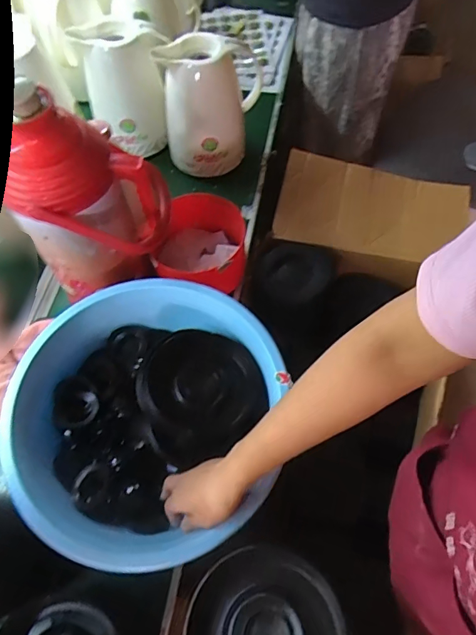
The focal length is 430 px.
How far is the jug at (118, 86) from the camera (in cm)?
91.2
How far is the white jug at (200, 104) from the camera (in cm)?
88.0
